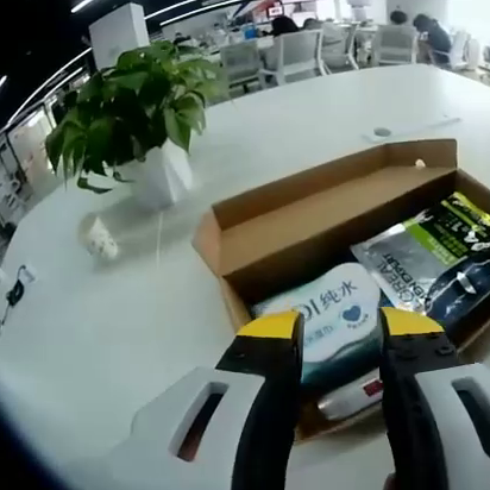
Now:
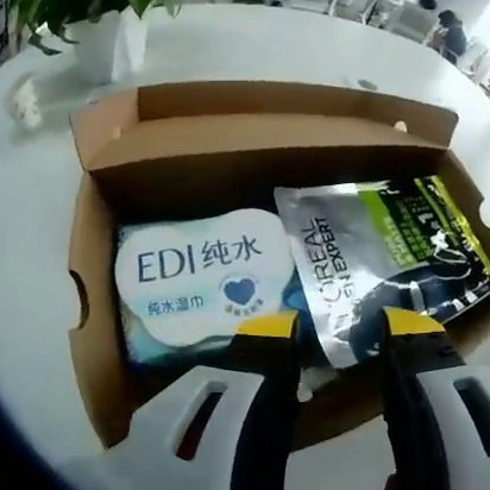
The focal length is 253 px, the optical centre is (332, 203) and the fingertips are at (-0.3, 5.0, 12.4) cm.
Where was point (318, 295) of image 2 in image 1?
[399, 300]
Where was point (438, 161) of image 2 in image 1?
[454, 179]
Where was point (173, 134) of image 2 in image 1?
[261, 234]
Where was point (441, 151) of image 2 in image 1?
[454, 172]
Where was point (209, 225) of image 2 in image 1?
[318, 283]
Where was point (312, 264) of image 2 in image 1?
[390, 284]
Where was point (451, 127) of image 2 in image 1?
[454, 151]
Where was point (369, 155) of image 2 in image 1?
[403, 200]
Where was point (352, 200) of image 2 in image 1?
[403, 235]
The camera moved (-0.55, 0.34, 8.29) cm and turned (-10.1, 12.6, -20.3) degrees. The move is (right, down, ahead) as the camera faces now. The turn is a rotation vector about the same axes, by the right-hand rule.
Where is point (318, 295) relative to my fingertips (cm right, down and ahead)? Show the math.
In image 1: (399, 300)
Lens distortion: too large to triangulate
Depth ≈ 12.8 cm
Right of the camera ≈ -0.8 cm
Down from the camera ≈ 4.9 cm
Offset = (right, down, depth) - fingertips = (-0.8, 4.9, 12.8) - (-0.3, 5.0, 12.4) = (-0.5, -0.1, 0.4) cm
If I closed now, would that point be between the fingertips? yes
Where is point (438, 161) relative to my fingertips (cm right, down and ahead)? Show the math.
In image 1: (454, 179)
Lens distortion: too large to triangulate
Depth ≈ 22.8 cm
Right of the camera ≈ 10.2 cm
Down from the camera ≈ -4.1 cm
Offset = (right, down, depth) - fingertips = (10.2, -4.1, 22.8) - (-0.3, 5.0, 12.4) = (10.5, -9.1, 10.4) cm
If I closed now, would that point be between the fingertips? no
